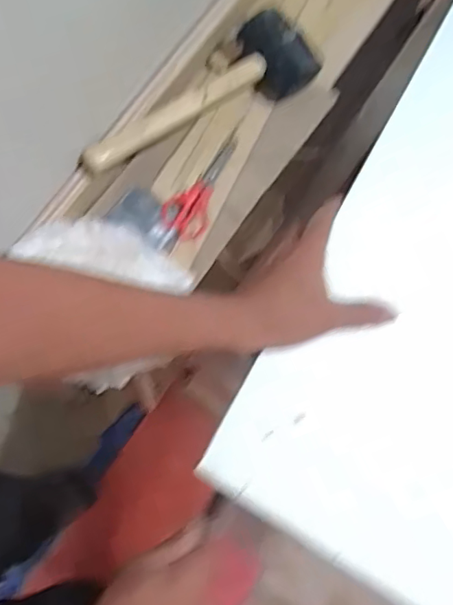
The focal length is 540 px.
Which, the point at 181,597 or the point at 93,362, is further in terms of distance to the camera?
the point at 181,597

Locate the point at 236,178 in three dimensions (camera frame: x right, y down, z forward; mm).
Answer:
(10, -137, 586)

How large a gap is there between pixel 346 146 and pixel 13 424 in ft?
3.067

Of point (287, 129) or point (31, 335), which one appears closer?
point (31, 335)

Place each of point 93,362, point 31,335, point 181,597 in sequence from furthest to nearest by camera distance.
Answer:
point 181,597, point 93,362, point 31,335

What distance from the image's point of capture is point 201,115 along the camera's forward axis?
1.891 feet

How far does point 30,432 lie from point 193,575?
88.8cm

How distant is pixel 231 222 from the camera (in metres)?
0.576

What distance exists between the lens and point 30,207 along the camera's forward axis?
1.617ft

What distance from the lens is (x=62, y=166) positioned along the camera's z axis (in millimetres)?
493

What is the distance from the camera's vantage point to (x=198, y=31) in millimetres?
580

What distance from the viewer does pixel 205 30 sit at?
59.0 centimetres

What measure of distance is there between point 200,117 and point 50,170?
18.3cm

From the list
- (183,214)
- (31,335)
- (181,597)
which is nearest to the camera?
(31,335)

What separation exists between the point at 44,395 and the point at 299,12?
90.8 cm

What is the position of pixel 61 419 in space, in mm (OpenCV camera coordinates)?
(-376, 261, 1207)

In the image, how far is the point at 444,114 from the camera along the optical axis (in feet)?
1.752

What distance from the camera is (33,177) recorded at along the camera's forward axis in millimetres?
472

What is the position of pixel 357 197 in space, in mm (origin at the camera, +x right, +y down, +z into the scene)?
(114, -94, 485)

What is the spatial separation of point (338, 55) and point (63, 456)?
3.299 ft

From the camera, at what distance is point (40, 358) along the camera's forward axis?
310 millimetres

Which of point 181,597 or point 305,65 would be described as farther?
point 305,65

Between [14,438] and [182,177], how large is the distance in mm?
867
